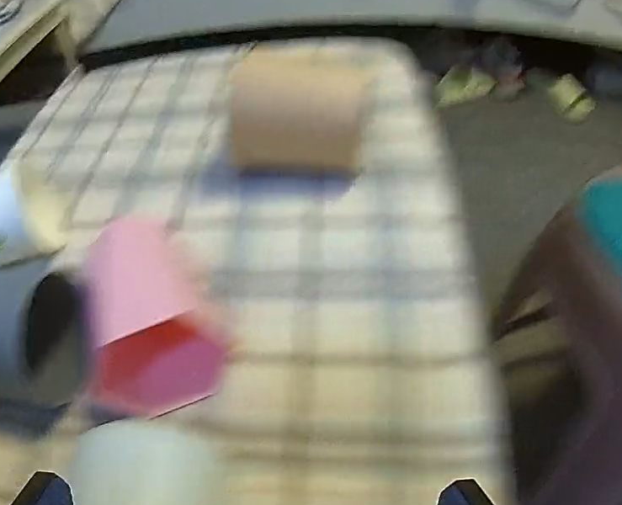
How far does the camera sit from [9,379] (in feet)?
0.68

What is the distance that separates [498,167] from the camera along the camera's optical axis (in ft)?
3.89

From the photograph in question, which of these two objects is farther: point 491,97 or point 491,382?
point 491,97

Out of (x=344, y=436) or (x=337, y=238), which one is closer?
(x=344, y=436)

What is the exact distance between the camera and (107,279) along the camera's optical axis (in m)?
0.23

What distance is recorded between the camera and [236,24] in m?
1.25

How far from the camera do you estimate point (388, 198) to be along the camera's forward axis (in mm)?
343

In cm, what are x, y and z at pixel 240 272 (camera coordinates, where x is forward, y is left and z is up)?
(30.4, 4.1, -1.1)

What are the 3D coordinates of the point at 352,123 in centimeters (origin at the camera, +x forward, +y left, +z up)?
(32.0, -2.7, 8.2)

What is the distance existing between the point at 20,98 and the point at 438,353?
116.0 cm

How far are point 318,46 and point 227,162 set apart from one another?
0.22m

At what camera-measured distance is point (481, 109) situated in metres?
1.37

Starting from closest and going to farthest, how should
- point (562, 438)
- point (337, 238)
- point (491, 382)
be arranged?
point (491, 382) → point (337, 238) → point (562, 438)

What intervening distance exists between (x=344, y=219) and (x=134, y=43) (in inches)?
47.79

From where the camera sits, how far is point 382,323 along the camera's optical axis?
0.889 ft

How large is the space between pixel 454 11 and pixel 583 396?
1.10 metres

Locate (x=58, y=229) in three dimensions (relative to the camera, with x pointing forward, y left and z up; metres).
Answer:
(0.337, 0.177, 0.021)

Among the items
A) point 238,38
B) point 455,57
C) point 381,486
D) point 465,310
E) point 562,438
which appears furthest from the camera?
point 455,57

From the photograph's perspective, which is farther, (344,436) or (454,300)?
(454,300)

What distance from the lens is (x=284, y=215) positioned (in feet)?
1.11

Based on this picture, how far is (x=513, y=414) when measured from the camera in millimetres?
736

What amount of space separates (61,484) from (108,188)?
0.32m

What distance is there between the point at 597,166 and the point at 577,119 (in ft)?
0.73
